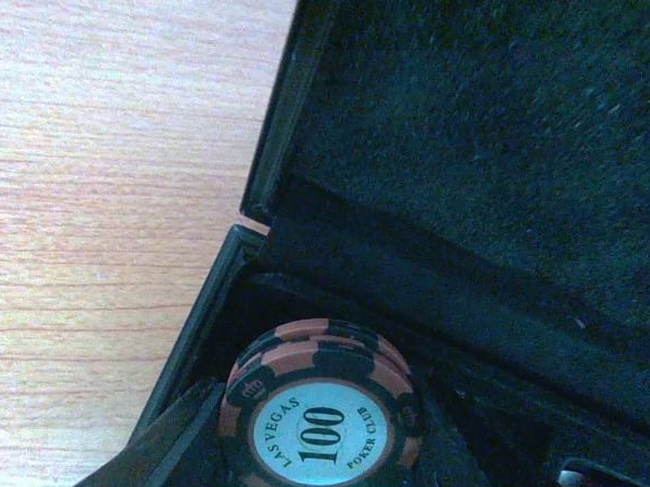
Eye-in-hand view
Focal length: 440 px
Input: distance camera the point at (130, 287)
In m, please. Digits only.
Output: 0.120
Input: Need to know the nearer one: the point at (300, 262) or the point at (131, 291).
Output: point at (300, 262)
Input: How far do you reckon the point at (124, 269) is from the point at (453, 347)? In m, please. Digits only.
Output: 0.090
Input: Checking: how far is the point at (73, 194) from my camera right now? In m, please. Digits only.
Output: 0.120
